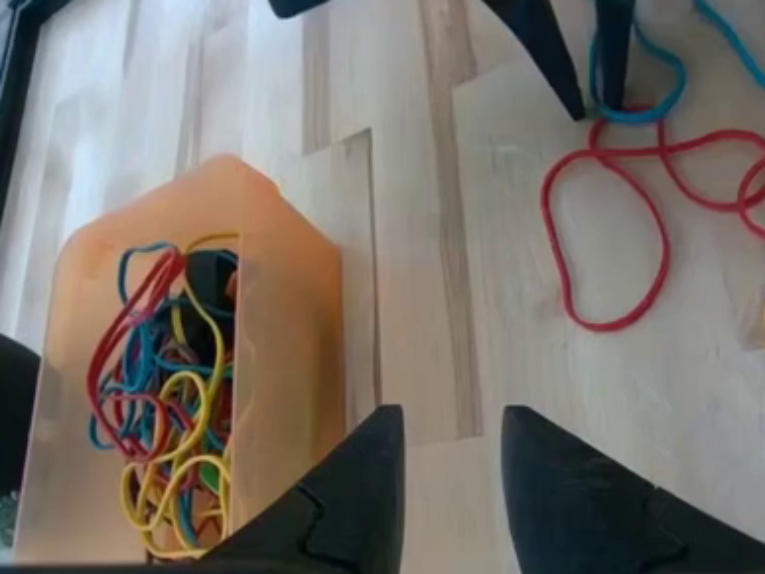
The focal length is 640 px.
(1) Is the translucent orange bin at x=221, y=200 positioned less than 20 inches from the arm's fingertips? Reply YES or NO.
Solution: YES
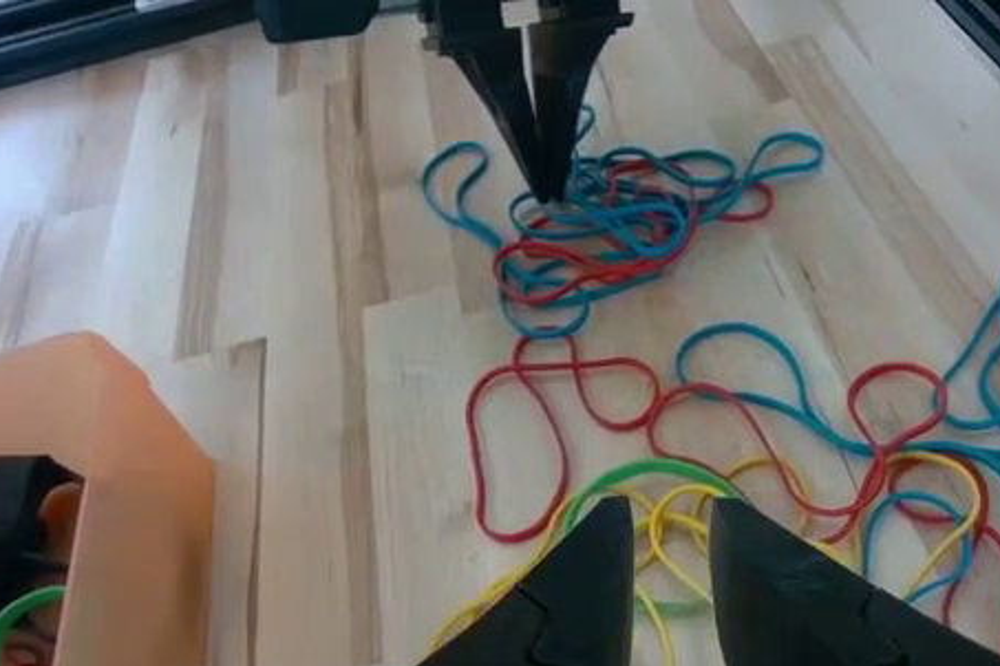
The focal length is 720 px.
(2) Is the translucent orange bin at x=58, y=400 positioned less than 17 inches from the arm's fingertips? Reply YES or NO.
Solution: YES
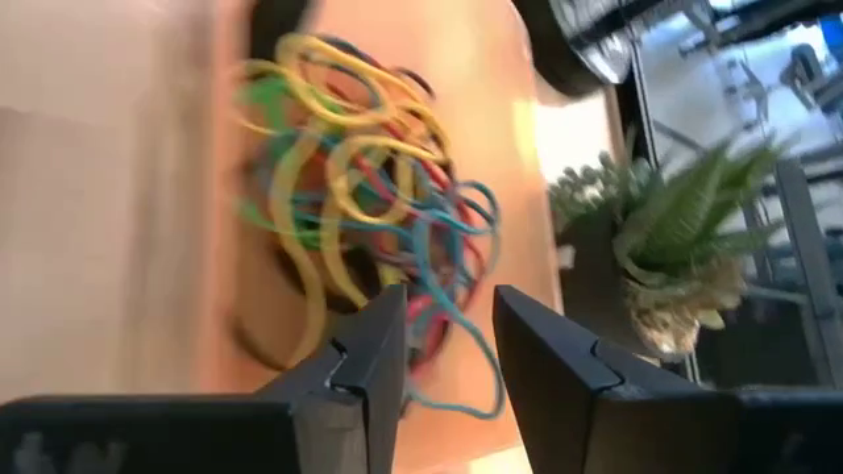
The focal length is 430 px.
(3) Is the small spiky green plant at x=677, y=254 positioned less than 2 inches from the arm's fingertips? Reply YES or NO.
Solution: NO
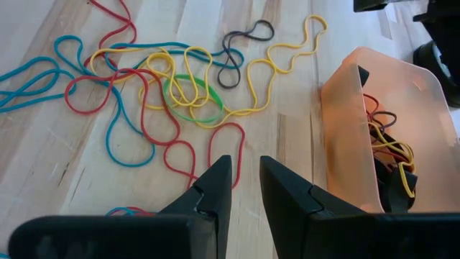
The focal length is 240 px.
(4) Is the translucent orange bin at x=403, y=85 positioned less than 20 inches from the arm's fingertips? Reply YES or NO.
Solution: YES
